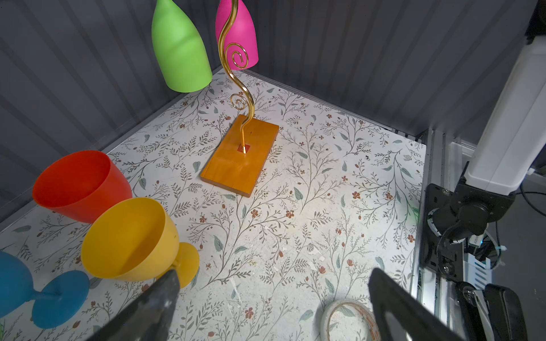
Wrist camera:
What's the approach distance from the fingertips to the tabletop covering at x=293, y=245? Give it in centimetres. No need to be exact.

~21 cm.

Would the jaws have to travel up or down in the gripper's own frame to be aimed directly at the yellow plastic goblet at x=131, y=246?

Down.

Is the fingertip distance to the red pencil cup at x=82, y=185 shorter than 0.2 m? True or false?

False.

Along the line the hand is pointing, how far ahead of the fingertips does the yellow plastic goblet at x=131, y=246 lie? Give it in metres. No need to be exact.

~0.13 m.

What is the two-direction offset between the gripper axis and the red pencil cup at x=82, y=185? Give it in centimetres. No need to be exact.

28 cm left; 6 cm down.

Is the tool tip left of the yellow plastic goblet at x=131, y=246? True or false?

False.

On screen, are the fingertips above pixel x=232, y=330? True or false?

True.

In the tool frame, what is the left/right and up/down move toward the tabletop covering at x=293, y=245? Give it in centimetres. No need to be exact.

4 cm right; 20 cm down.

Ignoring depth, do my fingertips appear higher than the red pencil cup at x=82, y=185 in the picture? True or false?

False.

